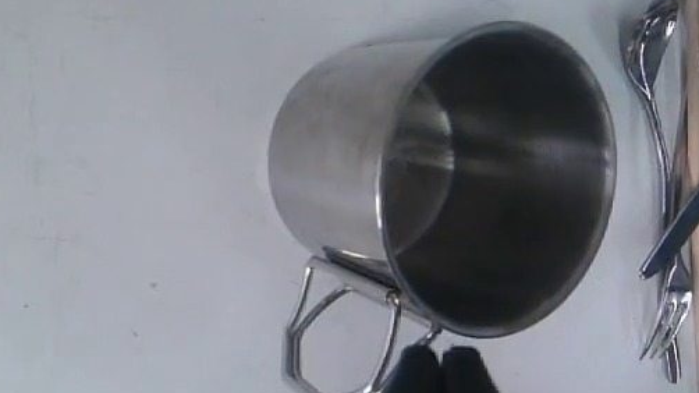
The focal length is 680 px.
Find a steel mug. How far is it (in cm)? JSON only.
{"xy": [442, 167], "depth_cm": 25.3}
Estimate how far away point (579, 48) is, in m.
0.300
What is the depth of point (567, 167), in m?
0.207
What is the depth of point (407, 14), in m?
0.250
